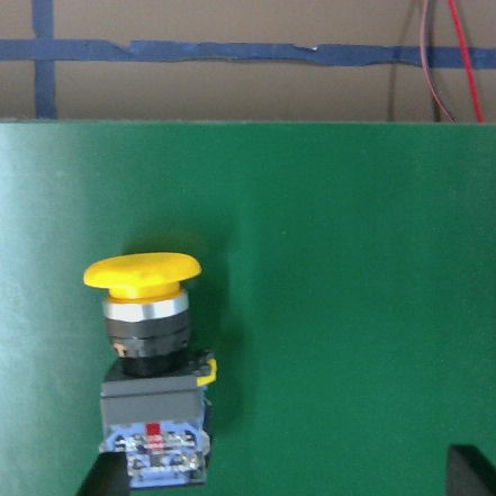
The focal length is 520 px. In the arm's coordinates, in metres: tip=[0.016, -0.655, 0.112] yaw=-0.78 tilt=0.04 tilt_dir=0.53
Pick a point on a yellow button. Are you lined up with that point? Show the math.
Yellow button: at (146, 371)
Going straight down, the gripper lands at: (274, 408)
Gap right in the image ≈ -0.044 m
Gap up in the image ≈ 0.023 m
Image right, in the arm's axes = (cos(yaw), sin(yaw)) = (cos(-0.78), sin(-0.78)) = (0.711, -0.703)
Image up, in the arm's axes = (-sin(yaw), cos(yaw)) = (0.703, 0.711)
Move = gap right × image right + gap up × image up = -0.044 × (0.711, -0.703) + 0.023 × (0.703, 0.711) = (-0.015, 0.047) m
Target = tip + move = (0.016, -0.655) + (-0.015, 0.047) = (0.001, -0.608) m
Distance to move = √((-0.015)² + 0.047²) = 0.049 m
Lined up (within 0.02 m)? 0.049 ≥ 0.02, so no
